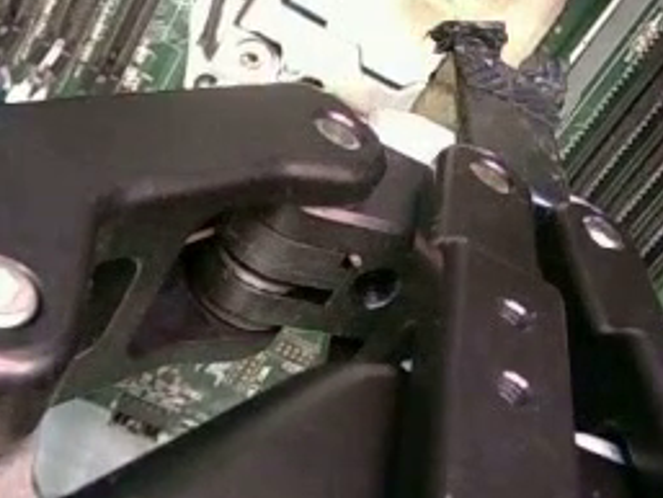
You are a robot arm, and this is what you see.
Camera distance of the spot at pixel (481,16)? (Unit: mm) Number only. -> 187
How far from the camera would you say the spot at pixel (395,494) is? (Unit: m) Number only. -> 0.075
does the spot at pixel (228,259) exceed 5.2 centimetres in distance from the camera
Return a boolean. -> True
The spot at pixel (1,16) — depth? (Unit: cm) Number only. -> 19.7
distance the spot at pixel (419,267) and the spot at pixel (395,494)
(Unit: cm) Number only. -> 3.5
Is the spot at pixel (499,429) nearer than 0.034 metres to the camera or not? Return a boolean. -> False
